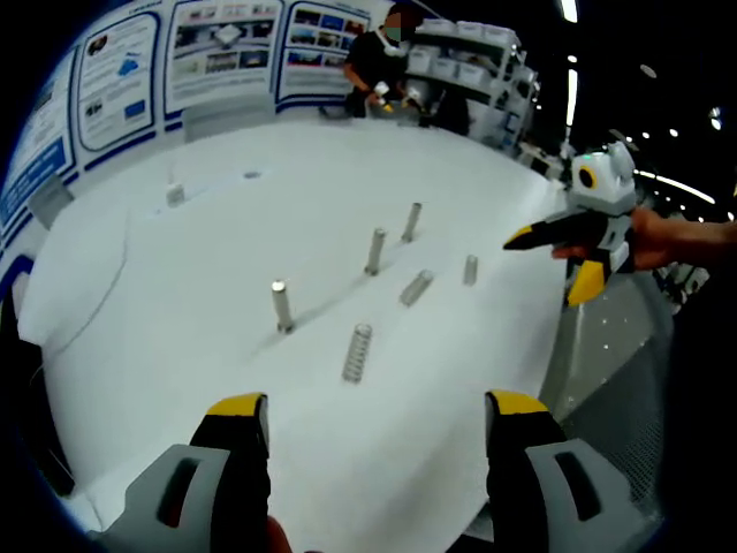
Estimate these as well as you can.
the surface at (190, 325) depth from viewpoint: 190 mm
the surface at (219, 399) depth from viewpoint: 153 mm
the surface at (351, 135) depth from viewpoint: 796 mm
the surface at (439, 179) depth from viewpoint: 577 mm
